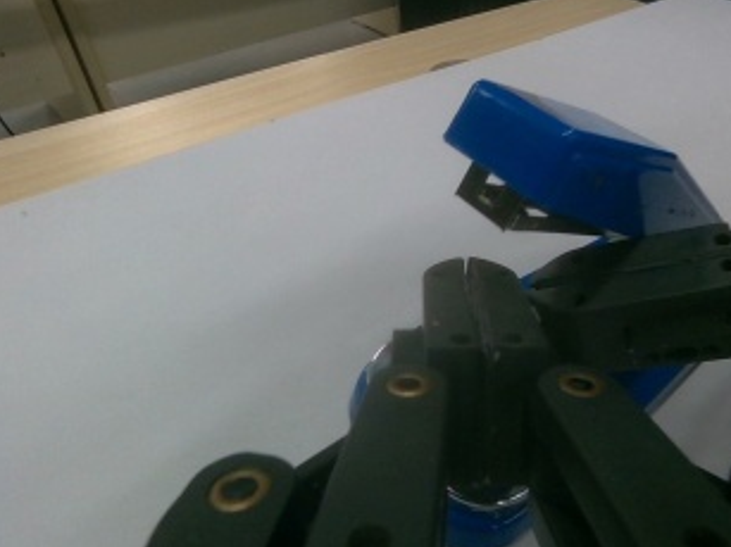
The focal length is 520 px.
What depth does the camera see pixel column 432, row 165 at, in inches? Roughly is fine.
9 inches.

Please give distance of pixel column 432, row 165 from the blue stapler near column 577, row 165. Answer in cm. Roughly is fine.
16 centimetres.

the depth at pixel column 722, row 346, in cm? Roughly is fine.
9 centimetres.

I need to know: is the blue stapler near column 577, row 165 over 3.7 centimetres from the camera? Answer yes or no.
Yes.

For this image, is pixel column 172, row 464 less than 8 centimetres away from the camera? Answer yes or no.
No.

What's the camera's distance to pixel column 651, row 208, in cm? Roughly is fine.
9 centimetres.

